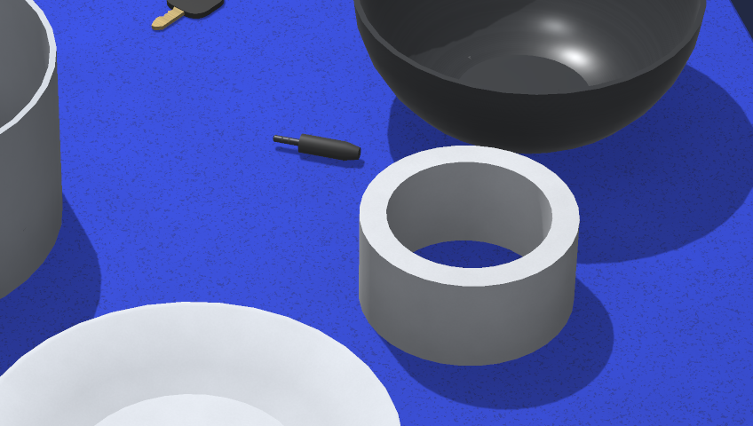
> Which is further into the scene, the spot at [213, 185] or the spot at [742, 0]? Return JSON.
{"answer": "spot at [742, 0]"}
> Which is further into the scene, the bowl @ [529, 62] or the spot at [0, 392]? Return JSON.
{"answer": "bowl @ [529, 62]"}
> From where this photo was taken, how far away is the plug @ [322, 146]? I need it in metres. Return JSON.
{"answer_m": 1.45}
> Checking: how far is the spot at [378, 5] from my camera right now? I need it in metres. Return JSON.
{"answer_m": 1.48}
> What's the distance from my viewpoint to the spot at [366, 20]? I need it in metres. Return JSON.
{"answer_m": 1.42}
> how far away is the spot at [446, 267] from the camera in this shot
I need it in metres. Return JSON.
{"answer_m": 1.32}
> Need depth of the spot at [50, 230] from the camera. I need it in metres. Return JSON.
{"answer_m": 1.39}
